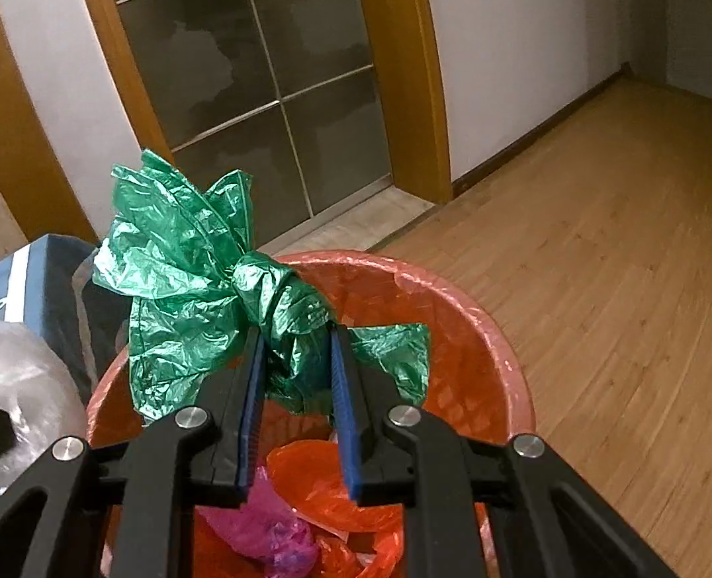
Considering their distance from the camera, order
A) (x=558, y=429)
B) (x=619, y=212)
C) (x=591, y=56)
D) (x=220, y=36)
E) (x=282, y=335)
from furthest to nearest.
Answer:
(x=591, y=56)
(x=619, y=212)
(x=220, y=36)
(x=558, y=429)
(x=282, y=335)

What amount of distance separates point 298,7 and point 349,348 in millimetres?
1427

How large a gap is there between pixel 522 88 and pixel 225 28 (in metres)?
1.383

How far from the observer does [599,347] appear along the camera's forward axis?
102.8 cm

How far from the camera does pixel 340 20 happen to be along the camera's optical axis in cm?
126.5

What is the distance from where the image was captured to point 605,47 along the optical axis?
2.176 metres

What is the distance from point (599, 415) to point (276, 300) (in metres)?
1.065

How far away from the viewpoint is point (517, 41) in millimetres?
1520

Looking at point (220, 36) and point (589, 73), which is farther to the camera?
point (589, 73)

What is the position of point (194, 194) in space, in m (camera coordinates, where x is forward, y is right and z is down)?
(0.127, -0.054, -0.031)

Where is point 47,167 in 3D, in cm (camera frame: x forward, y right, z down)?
(68.6, -67.6, -25.3)

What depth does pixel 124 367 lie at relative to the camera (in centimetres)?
25.9

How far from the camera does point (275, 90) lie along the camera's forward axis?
1259 mm

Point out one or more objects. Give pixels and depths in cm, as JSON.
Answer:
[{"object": "orange bin", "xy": [500, 370], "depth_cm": 21.5}, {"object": "green bag", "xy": [229, 311], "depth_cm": 12.3}]

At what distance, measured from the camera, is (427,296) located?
0.274 meters

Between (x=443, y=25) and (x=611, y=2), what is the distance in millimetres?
2145

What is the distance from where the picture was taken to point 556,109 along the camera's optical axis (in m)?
1.974

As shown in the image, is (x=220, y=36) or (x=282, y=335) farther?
(x=220, y=36)
